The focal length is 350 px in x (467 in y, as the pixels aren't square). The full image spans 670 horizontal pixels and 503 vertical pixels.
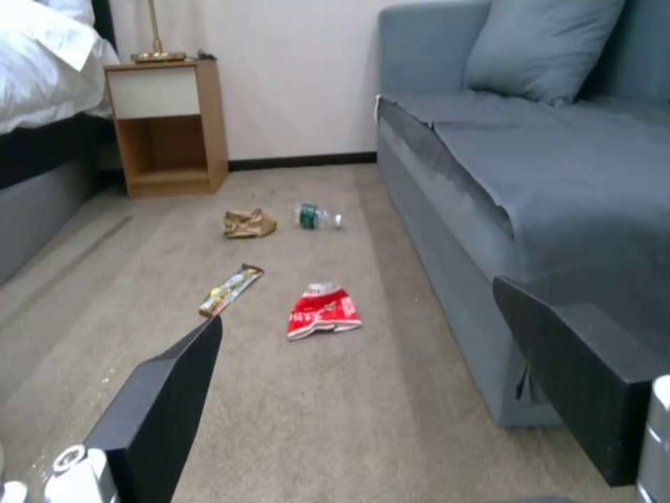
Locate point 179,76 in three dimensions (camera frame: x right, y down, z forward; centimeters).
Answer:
(-64.2, -52.6, 141.3)

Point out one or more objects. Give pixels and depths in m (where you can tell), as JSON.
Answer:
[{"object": "tan paper bag", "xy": [248, 223], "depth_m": 1.163}, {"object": "red-and-white packet", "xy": [324, 312], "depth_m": 0.775}, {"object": "clear bottle", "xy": [318, 216]}, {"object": "yellow-green wrapper", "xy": [232, 288], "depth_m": 0.900}]

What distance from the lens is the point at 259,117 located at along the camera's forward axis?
1.781m

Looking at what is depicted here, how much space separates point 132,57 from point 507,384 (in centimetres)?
164.2

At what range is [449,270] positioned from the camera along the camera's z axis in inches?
27.40

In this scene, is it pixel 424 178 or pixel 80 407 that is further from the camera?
pixel 424 178

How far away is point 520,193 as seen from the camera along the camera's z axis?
435 mm

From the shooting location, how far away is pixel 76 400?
24.76 inches

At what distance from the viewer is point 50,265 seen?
1.067m

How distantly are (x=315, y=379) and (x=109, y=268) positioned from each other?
77.0cm

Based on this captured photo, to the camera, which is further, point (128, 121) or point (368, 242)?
point (128, 121)

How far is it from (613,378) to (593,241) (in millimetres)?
400

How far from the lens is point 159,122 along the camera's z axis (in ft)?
5.619

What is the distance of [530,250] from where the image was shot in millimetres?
399

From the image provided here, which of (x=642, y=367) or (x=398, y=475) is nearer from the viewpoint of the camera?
(x=642, y=367)

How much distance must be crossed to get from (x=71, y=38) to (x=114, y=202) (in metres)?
0.532

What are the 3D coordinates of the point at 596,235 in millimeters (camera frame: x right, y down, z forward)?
(305, -9, 394)

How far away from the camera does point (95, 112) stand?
4.596ft
